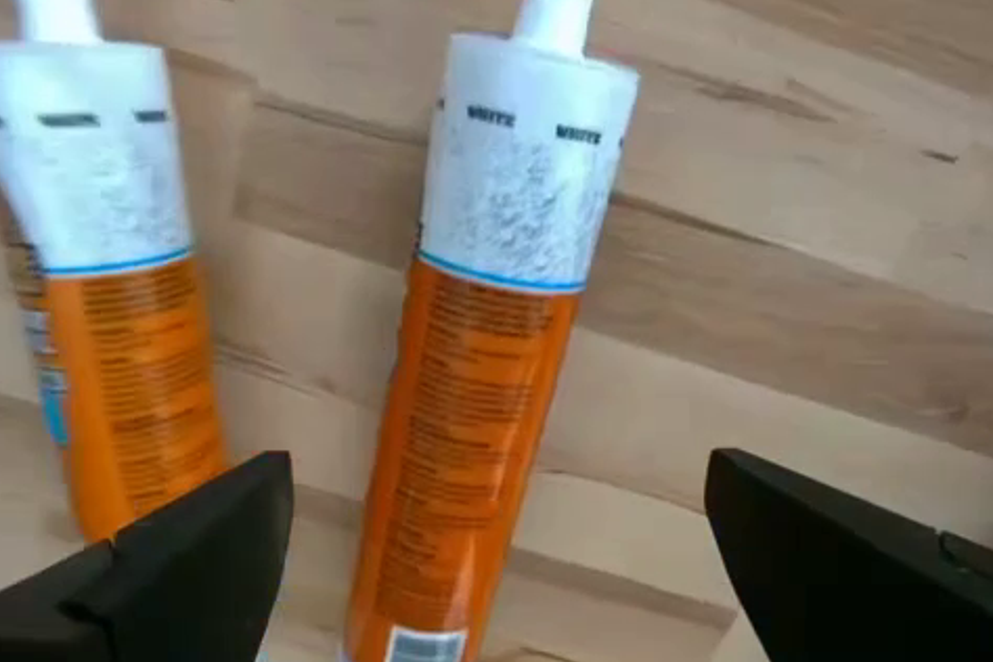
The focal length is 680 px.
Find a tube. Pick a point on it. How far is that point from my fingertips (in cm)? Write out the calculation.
Where the fingertips would meet: pixel (513, 474), depth ≈ 10.9 cm
Tube: pixel (531, 120), depth ≈ 14.7 cm
Ahead = object depth − fingertip depth = 14.7 − 10.9 = 3.8 cm
Right of the fingertips ≈ 0.8 cm
Down from the fingertips ≈ -7.0 cm
Distance = √(ahead² + right² + down²) = √(3.8² + 0.8² + (-7.0)²) = 8.0 cm
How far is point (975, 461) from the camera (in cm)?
21.9
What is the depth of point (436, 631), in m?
0.200
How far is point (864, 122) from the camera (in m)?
0.184
